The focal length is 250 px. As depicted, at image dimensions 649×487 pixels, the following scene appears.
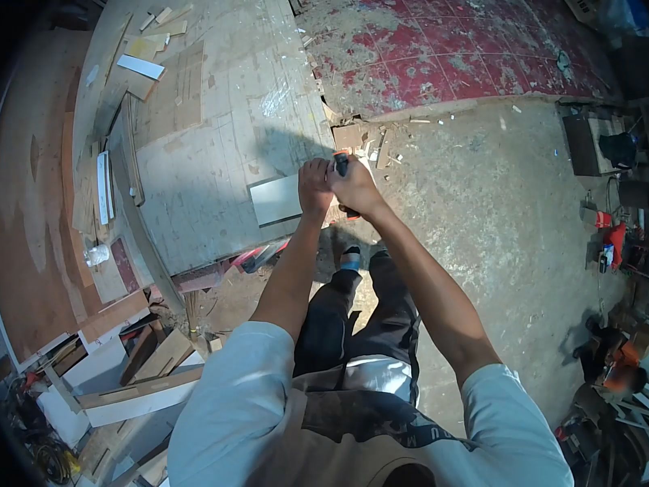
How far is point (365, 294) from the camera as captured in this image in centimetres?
138.4

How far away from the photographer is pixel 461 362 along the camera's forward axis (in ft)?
0.913

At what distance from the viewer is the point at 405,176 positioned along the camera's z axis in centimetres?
124.9

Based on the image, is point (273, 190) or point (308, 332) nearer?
point (308, 332)

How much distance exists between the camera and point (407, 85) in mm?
1039

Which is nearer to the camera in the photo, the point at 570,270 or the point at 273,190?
the point at 273,190

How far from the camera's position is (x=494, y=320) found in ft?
4.467

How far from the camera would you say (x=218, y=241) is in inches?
25.70

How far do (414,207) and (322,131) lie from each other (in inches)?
33.96

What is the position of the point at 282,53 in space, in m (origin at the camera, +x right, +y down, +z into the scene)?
(-0.133, -0.530, 0.544)

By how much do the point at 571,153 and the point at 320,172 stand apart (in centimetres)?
190.9

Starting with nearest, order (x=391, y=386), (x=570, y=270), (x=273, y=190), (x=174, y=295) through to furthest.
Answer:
(x=391, y=386)
(x=273, y=190)
(x=174, y=295)
(x=570, y=270)

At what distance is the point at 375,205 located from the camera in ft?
1.172

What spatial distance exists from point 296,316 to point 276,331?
5.9cm

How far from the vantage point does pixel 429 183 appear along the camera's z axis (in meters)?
1.239

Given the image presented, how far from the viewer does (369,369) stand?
1.504 feet

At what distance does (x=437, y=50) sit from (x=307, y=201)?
4.002ft

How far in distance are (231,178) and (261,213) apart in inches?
5.23

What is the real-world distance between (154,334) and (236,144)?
1693 mm

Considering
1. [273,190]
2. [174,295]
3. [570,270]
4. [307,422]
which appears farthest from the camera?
[570,270]

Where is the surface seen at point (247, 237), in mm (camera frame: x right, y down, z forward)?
(-208, -17, 651)

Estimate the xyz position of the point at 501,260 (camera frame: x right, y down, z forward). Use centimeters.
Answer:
(110.6, 10.0, 127.7)
